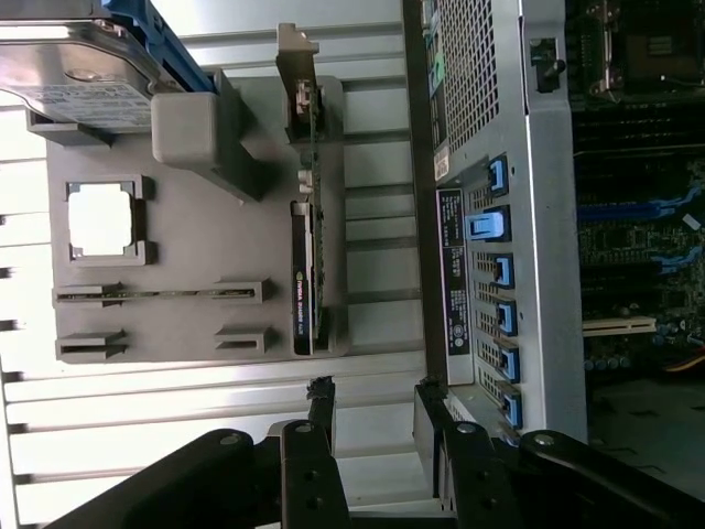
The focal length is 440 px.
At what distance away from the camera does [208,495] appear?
0.088 metres

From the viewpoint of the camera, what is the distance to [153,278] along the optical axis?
0.324m

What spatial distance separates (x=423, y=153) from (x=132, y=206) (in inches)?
8.34

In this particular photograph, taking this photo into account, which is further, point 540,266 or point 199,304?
point 199,304

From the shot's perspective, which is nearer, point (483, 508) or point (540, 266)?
point (483, 508)

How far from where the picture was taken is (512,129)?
0.561 ft

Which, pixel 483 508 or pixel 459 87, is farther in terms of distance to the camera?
pixel 459 87

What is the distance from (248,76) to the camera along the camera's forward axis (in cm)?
32.1

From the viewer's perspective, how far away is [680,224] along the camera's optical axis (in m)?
0.313

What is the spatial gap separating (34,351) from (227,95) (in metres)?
0.243

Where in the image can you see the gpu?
[305, 276]

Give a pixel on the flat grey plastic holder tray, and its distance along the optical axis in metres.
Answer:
[209,248], 0.324 metres

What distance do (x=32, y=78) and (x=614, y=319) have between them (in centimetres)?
38.1

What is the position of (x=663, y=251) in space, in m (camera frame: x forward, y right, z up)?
(0.314, 0.229, 0.013)

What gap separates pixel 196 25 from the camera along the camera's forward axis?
318mm

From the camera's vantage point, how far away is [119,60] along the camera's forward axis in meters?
0.194

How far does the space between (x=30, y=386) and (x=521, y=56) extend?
393 millimetres

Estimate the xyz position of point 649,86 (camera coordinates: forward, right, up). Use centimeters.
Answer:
(30.6, 21.2, 13.0)

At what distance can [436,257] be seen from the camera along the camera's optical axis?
0.314 m
